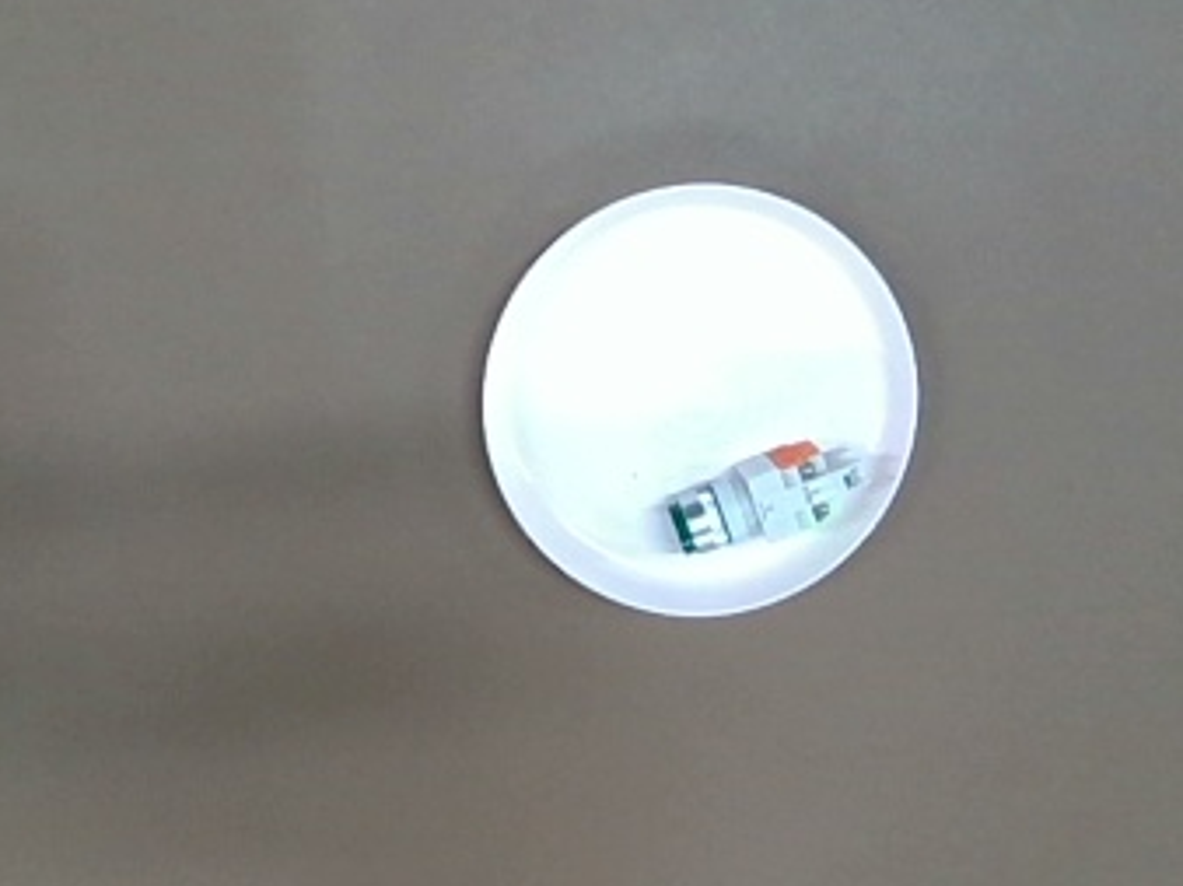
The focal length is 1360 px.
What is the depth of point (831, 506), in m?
0.561
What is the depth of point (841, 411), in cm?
59.0
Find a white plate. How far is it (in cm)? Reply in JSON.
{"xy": [701, 330], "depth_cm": 58.4}
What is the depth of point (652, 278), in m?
0.580
